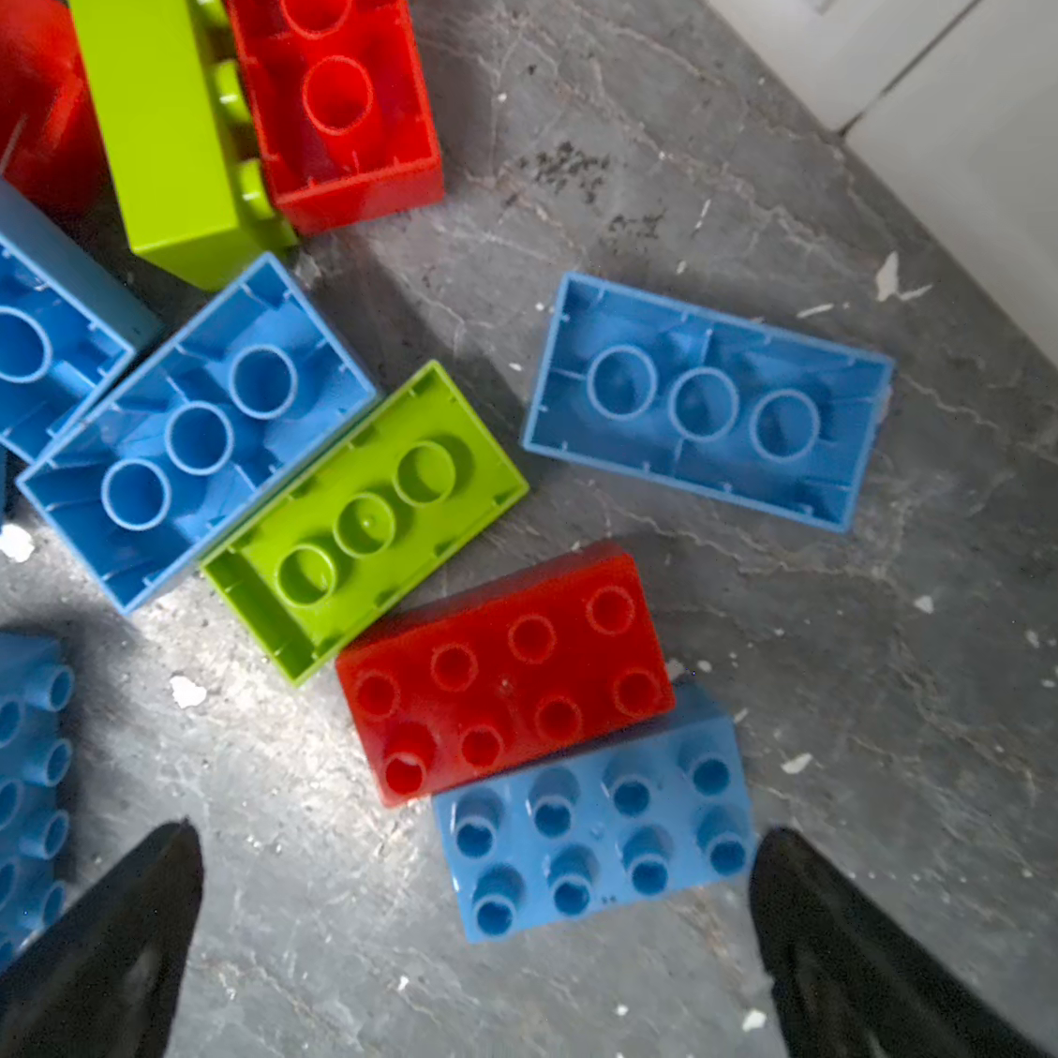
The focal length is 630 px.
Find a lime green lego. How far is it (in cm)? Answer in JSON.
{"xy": [408, 489], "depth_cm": 13.3}
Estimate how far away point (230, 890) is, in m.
0.087
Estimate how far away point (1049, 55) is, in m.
0.090
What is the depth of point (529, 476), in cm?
14.4
